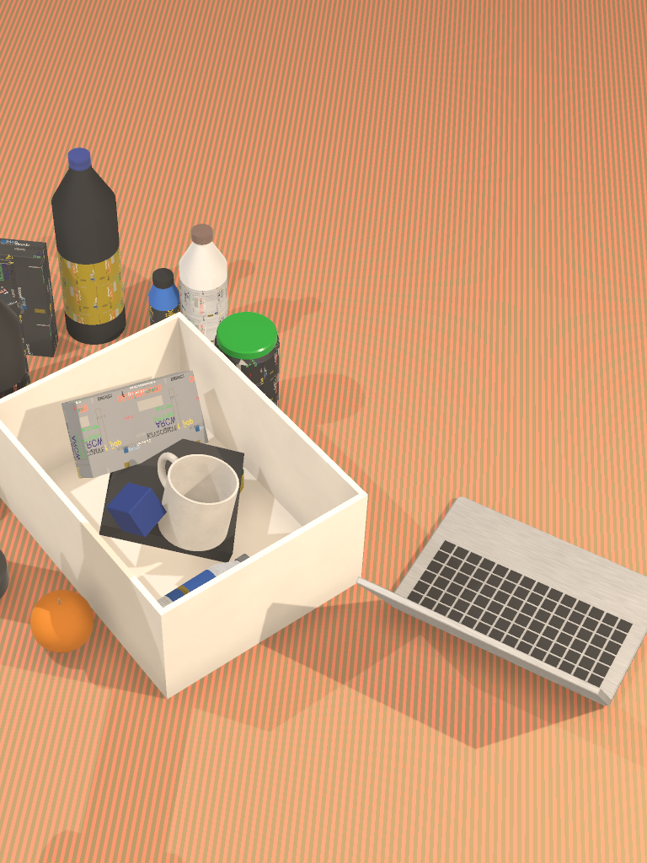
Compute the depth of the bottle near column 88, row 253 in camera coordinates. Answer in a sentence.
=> From where the picture was taken, the bottle near column 88, row 253 is about 2.18m away.
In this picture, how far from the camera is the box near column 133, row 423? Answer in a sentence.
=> The distance from the camera to the box near column 133, row 423 is 2.02m.
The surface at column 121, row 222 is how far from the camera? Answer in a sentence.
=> Looking through the camera, the surface at column 121, row 222 is about 2.49m away.
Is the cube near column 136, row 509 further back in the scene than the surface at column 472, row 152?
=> No.
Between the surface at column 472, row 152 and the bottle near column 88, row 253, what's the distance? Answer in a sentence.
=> In the real scene, the surface at column 472, row 152 and the bottle near column 88, row 253 are separated by 0.77m, point to point.
